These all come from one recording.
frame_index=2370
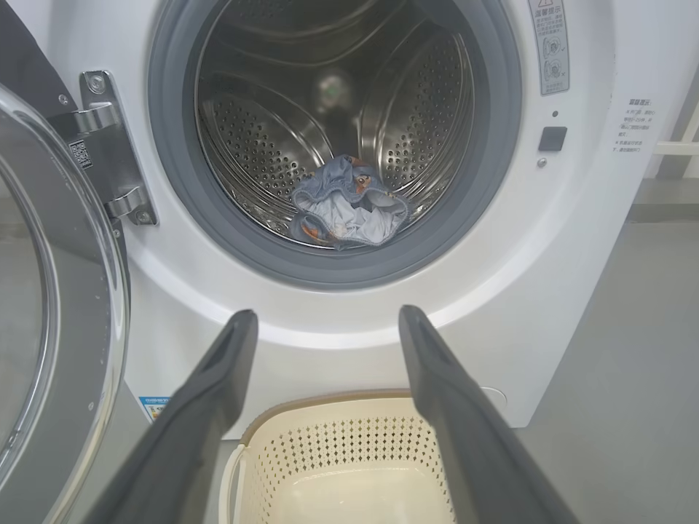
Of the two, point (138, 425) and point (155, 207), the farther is point (138, 425).
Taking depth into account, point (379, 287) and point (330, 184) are 14.9 centimeters apart.
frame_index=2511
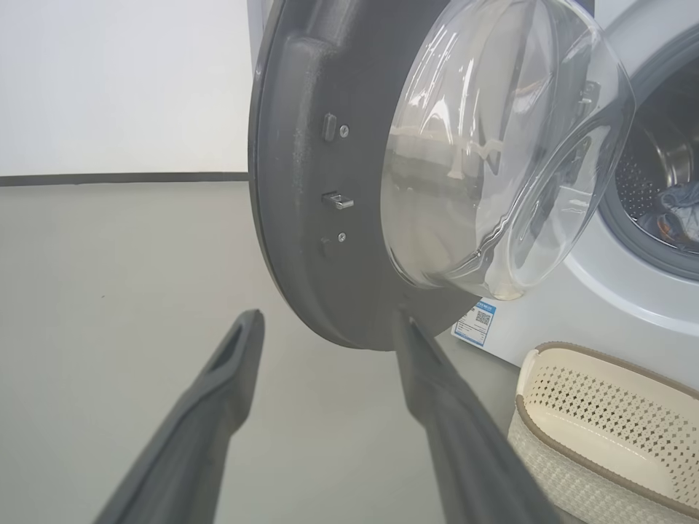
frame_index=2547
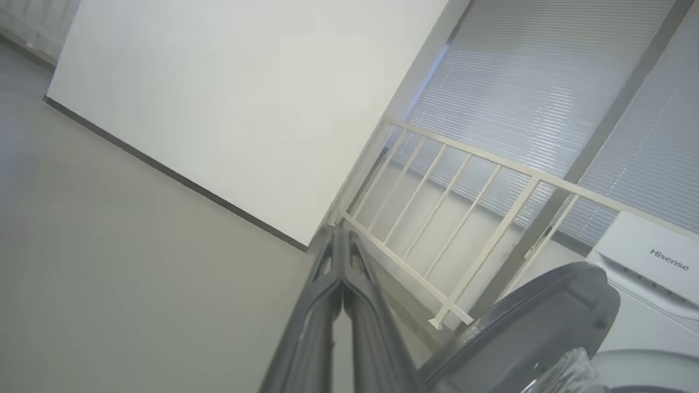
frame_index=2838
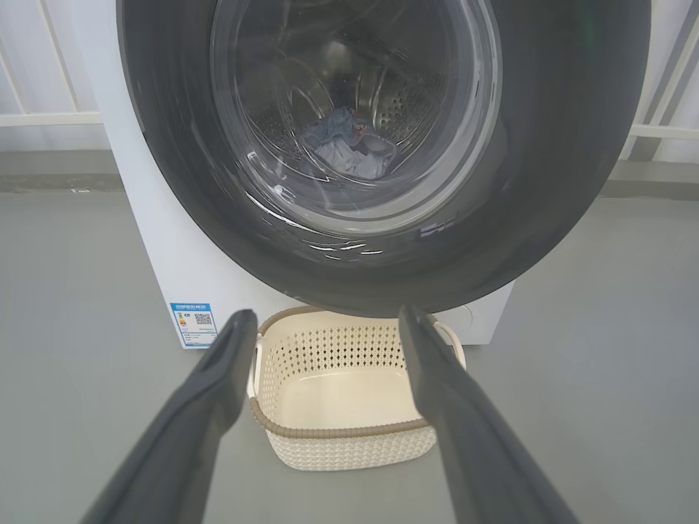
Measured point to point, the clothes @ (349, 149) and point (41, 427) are 65.8 centimeters apart.
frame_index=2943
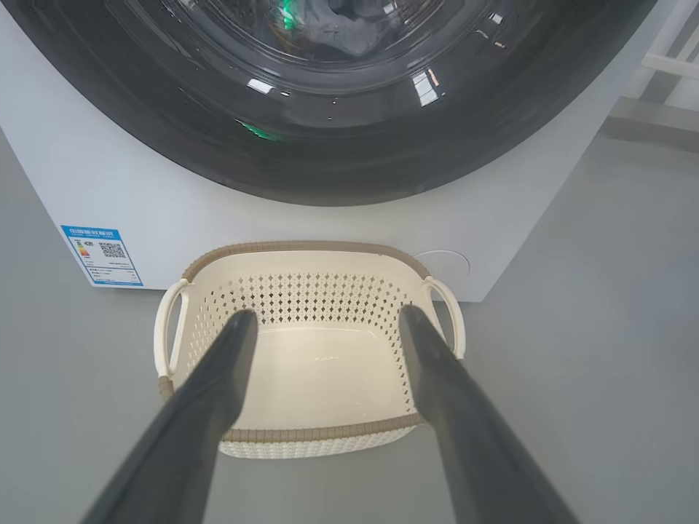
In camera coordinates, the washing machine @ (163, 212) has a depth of 38.9 centimeters.
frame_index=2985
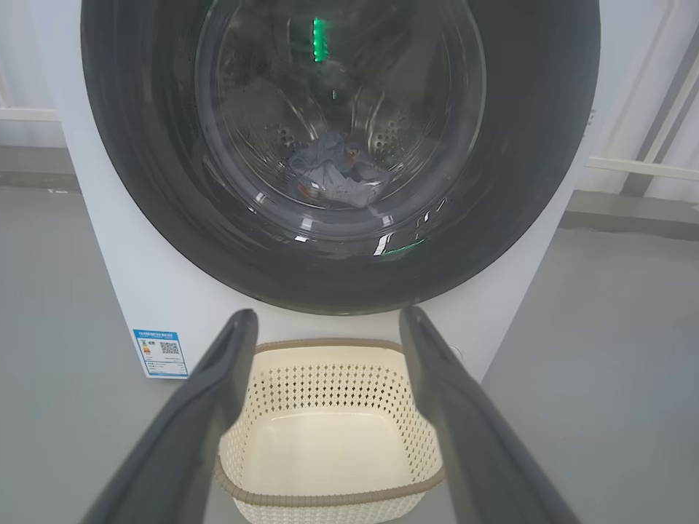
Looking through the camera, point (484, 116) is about 35.2 centimeters away.
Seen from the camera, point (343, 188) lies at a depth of 51.7 centimeters.
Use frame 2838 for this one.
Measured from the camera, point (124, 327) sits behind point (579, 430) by 15.0 centimeters.
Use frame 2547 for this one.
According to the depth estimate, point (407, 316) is 125.0 centimeters from the camera.
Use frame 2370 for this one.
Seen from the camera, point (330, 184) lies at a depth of 45.8 centimeters.
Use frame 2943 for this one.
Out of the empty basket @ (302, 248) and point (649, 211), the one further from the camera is point (649, 211).
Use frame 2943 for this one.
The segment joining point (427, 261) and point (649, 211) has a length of 78.8 centimeters.
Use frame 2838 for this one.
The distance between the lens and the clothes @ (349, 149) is 56.0 centimeters.
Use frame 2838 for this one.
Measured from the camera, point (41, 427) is 53.4 centimeters away.
